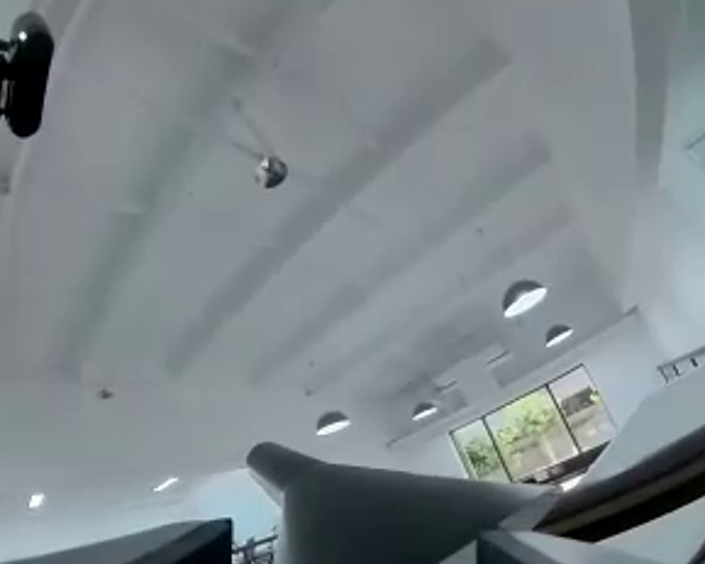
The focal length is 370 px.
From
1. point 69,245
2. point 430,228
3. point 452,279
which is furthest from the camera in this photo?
point 452,279

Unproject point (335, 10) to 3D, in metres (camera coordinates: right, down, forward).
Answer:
(-0.109, -1.873, 2.336)

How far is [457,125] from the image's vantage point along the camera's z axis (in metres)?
3.490

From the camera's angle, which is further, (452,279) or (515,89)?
(452,279)

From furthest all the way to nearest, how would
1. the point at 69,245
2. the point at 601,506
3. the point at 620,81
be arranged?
the point at 69,245 → the point at 620,81 → the point at 601,506

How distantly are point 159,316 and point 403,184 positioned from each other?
3.076m

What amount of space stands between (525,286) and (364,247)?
6.129 feet

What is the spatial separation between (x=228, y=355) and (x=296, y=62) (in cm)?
386.9

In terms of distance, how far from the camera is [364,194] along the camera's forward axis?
378.3 cm

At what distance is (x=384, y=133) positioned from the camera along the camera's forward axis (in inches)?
130.57

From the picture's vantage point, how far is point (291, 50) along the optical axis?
2.412 m

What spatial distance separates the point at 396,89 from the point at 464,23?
2.518ft

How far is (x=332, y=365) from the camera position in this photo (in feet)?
20.078

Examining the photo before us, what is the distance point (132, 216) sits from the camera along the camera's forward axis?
2931 mm

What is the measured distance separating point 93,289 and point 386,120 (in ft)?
10.602

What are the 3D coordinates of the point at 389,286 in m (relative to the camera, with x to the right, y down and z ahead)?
(0.500, 0.060, 5.062)

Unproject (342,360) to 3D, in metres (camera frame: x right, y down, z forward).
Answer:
(-0.167, 1.309, 6.106)

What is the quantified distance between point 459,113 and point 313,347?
3766mm

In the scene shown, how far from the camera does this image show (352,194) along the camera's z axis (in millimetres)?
3705

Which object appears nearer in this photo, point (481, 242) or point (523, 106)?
point (523, 106)

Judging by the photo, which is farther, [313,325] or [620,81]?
[313,325]

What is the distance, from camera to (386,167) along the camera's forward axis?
3.599m

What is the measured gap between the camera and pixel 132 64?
2054 millimetres
